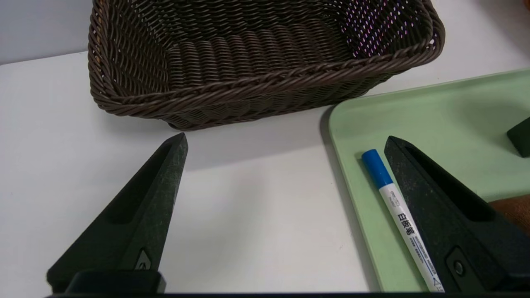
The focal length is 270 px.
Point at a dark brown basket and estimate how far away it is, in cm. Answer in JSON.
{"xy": [203, 63], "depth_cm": 33.0}
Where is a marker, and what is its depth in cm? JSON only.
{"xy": [396, 205], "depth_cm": 24.0}
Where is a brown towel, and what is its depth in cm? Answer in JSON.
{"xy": [512, 207], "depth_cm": 21.6}
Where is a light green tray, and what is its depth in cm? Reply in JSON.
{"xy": [453, 117], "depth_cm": 29.6}
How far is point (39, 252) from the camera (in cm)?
25.4
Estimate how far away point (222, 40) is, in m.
0.348
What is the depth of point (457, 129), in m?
0.289
